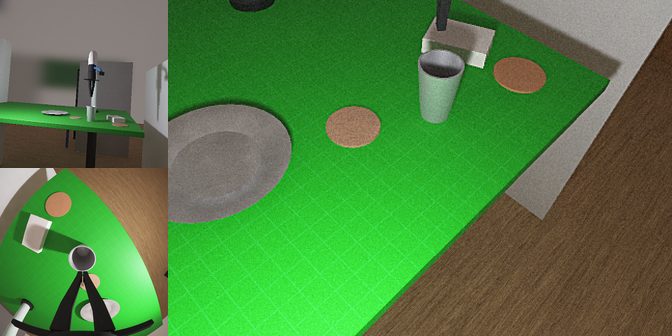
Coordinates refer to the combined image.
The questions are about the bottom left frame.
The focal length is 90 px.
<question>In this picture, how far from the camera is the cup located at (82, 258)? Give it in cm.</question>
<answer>around 29.8 centimeters</answer>
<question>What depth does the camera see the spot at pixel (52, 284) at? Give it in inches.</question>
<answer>around 13.7 inches</answer>
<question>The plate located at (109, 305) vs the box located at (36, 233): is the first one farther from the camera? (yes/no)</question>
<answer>yes</answer>
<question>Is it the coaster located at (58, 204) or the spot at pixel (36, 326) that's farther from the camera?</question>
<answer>the spot at pixel (36, 326)</answer>
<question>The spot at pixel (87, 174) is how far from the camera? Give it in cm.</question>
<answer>around 84.8 centimeters</answer>
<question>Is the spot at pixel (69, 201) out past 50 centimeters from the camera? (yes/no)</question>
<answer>no</answer>
